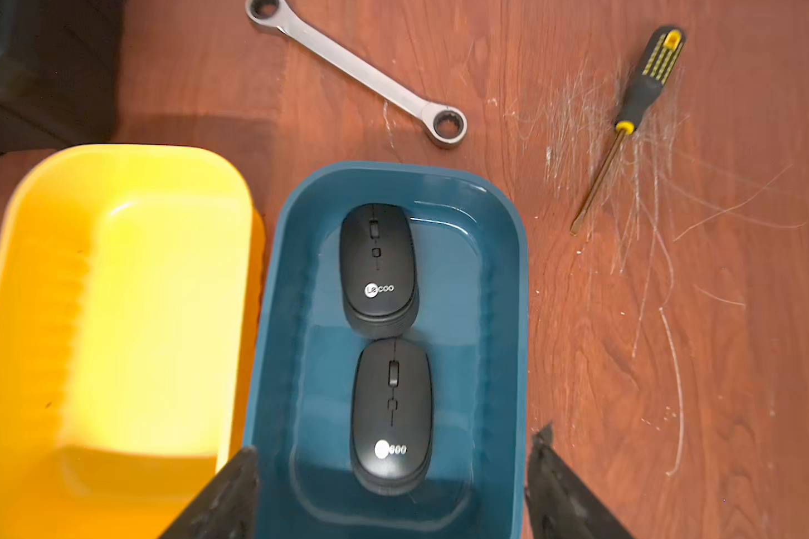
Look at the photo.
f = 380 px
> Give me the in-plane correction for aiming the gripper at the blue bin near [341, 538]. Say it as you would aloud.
four centimetres to the left, then nineteen centimetres down
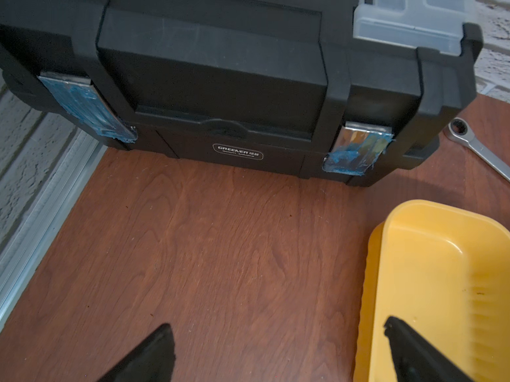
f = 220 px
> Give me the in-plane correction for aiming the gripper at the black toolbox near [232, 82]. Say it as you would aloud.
four centimetres to the left, then nine centimetres up
